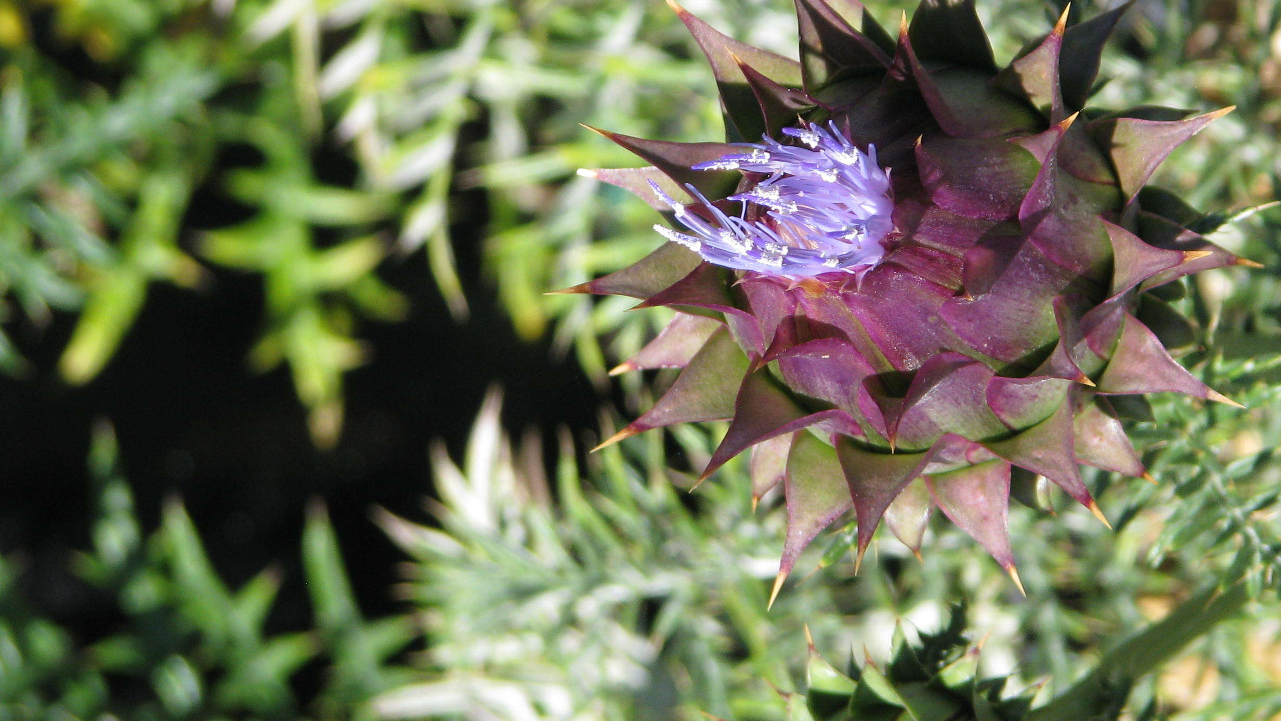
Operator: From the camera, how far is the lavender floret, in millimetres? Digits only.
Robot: 196
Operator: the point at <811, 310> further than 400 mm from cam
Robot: nope
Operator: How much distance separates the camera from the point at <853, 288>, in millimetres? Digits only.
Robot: 198
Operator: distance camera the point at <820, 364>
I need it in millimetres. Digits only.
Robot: 199
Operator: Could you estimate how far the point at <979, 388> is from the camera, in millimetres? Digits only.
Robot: 199
